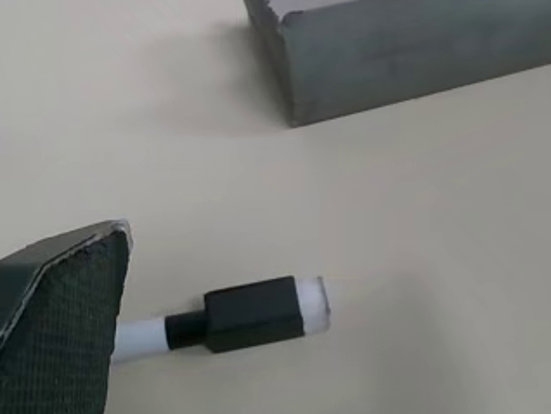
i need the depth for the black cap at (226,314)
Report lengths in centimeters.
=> Roughly 17.0cm.
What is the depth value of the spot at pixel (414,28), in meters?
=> About 0.209m from the camera.
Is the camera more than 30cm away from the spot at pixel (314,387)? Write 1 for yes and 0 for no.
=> 0
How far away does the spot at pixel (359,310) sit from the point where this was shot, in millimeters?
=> Roughly 174mm.
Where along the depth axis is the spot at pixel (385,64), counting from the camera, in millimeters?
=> Approximately 215mm.
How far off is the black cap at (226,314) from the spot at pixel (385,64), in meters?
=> About 0.097m apart.
